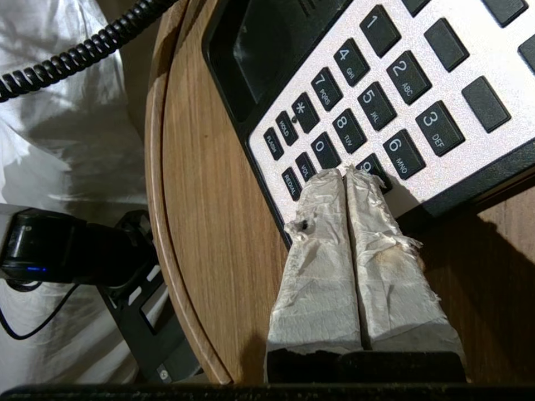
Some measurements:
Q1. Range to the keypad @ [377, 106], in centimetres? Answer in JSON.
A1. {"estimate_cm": 12.7}

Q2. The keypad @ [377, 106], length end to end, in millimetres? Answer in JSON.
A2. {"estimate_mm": 16}

